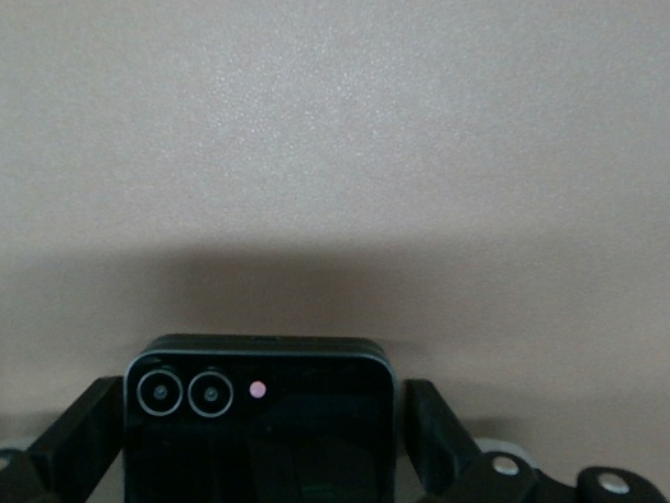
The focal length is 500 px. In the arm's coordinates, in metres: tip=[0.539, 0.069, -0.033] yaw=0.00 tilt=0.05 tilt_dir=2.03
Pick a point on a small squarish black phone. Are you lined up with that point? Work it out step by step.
Small squarish black phone: at (239, 419)
Spot straight below the gripper: (265, 389)
Gap right in the picture ≈ -0.003 m
Gap up in the picture ≈ 0.007 m (measured in the arm's xy plane; from this camera angle, the point appears below the landing spot)
Picture right, in the arm's axes = (cos(yaw), sin(yaw)) = (cos(0.00), sin(0.00)) = (1.000, 0.000)
Picture up, in the arm's axes = (-sin(yaw), cos(yaw)) = (0.000, 1.000)
Move = gap right * picture right + gap up * picture up = -0.003 * (1.000, 0.000) + 0.007 * (0.000, 1.000) = (-0.003, 0.007) m
Target = tip + move = (0.539, 0.069) + (-0.003, 0.007) = (0.536, 0.076) m
Distance to move = sqrt((-0.003)^2 + 0.007^2) = 0.008 m
Lined up (within 0.02 m)? 0.008 < 0.02, so yes
